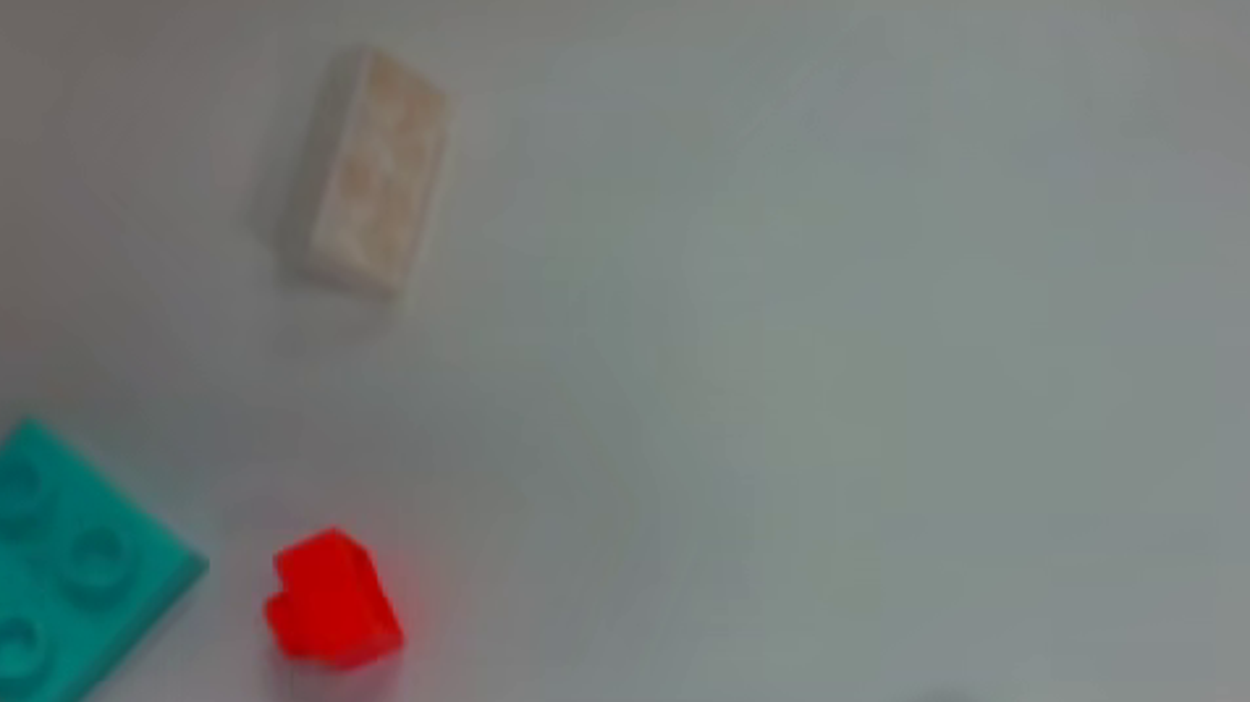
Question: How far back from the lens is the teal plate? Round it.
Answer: The camera is 22 centimetres from the teal plate.

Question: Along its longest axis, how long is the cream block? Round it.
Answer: around 3 centimetres

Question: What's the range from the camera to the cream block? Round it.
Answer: About 23 centimetres.

